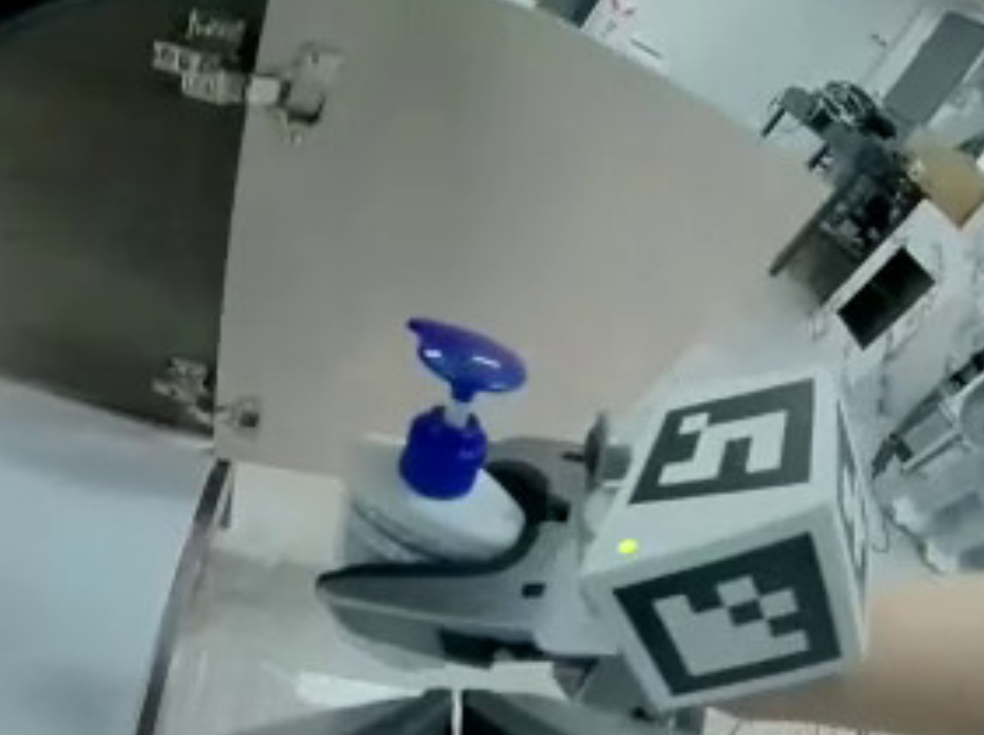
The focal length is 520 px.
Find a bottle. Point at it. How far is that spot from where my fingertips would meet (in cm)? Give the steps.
Where the fingertips would meet: at (483, 672), depth: about 11.0 cm
Bottle: at (425, 498), depth: about 19.5 cm
Forward = object depth - fingertip depth = 19.5 - 11.0 = 8.5 cm
Right of the fingertips: about -1.6 cm
Down from the fingertips: about -2.8 cm
Straight-line distance = sqrt(forward^2 + right^2 + down^2) = sqrt(8.5^2 + (-1.6)^2 + (-2.8)^2) = 9.1 cm
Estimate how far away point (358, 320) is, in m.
0.39
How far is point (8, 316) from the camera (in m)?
0.40
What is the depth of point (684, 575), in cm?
11.6
